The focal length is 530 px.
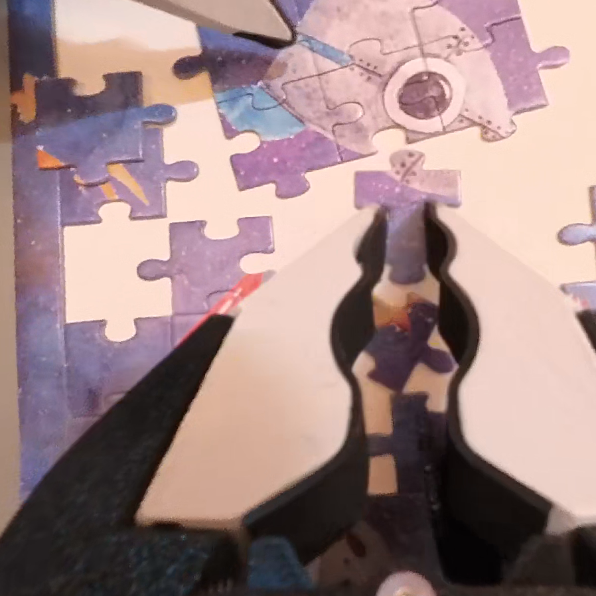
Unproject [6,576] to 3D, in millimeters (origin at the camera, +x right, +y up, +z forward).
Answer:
(-30, -29, 68)

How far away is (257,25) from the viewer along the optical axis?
135mm

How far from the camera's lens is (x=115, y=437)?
81mm

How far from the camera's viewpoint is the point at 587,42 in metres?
0.136

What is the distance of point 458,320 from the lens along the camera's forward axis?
9.9 cm

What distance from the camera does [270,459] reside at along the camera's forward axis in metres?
0.074

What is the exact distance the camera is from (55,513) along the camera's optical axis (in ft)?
0.240

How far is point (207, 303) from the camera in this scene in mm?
165

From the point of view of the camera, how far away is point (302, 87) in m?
0.158

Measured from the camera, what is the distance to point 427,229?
0.133 m
